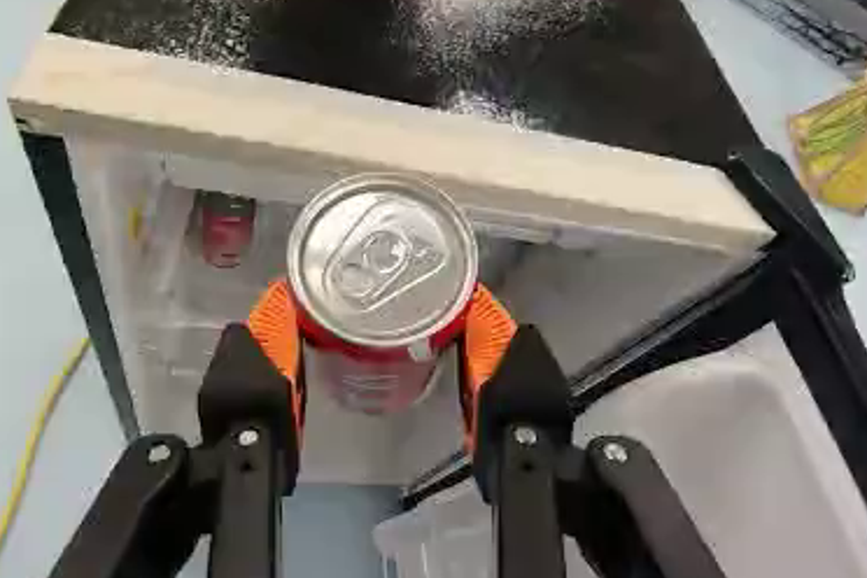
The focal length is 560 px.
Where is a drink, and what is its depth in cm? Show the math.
Position in the image: (378, 245)
Opposite edges: (294, 294), (471, 294)
Span in pixels = 471 - 294 = 177 px
Physical span ≈ 5.7 cm
Depth = focal length × physical span / span in pixels = 560 × 5.7 / 177 = 18.0 cm
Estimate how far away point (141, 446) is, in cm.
12.5
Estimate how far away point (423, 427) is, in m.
0.862
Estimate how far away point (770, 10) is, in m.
2.684
